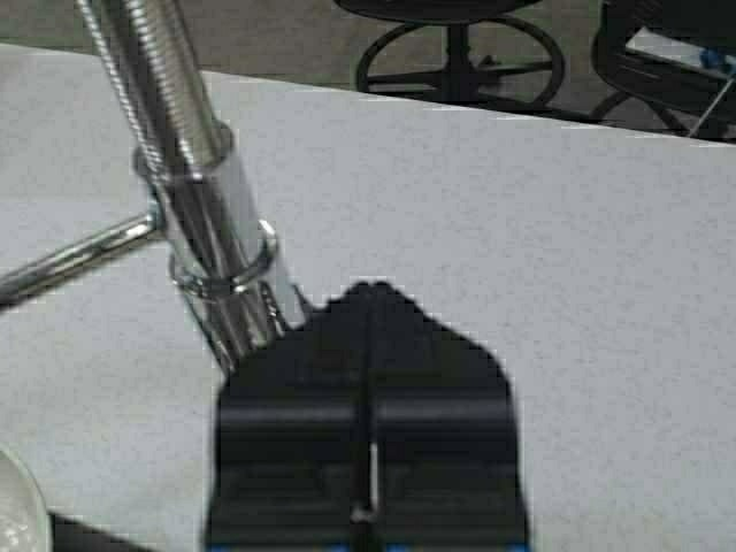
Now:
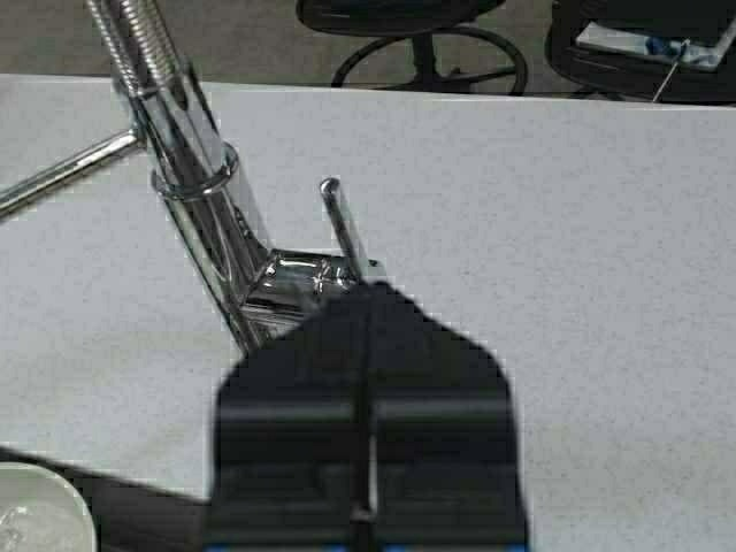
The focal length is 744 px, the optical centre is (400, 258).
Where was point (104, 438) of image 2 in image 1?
[93, 486]
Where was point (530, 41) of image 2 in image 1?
[569, 32]
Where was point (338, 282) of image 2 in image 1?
hidden
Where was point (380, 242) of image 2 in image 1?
[413, 280]
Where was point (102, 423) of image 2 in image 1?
[93, 468]
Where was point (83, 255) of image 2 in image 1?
hidden
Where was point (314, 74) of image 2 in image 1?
[340, 50]
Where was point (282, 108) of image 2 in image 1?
[313, 111]
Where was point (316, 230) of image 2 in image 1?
[343, 259]
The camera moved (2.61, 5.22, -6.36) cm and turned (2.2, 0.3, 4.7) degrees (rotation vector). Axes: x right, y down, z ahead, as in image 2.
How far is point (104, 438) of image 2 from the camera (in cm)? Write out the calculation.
Same point in image 1: (93, 486)
Lens distortion: small
Without the rotation = (93, 486) rotated by (-2.2, -0.3, -4.7) degrees = (106, 543)
Parallax in y = 543 - 438 = 105 px
Pixels from centre = 543 - 258 = 285 px
Depth = (focal length * move down - pixels from centre * move ahead) / parallax = (744 * 5.22 - 285 * (-6.36)) / 105 = (3883.68 - (-1812.6)) / 105 = 5696.28 / 105 = 54.3 cm
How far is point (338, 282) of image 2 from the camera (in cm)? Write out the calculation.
Same point in image 1: hidden, so can't triangulate
Depth by eye ≈ 34.5 cm
